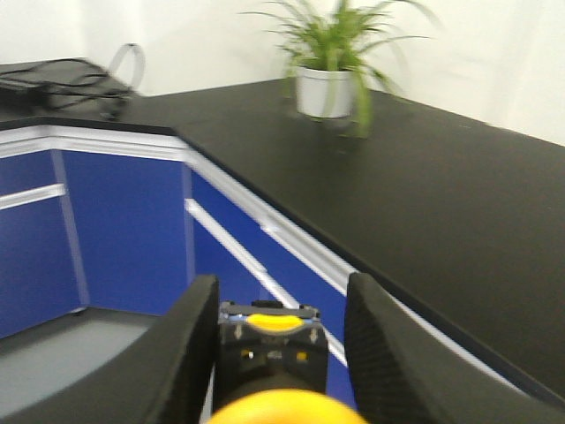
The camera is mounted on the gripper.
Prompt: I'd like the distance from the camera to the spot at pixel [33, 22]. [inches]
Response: 67.4 inches

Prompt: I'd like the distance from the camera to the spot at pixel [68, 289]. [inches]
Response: 56.1 inches

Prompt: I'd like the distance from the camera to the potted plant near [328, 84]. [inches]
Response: 45.6 inches

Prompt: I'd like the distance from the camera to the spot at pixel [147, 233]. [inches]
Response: 51.4 inches

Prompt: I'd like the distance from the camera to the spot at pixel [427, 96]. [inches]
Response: 53.5 inches

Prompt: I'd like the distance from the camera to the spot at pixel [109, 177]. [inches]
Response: 48.9 inches

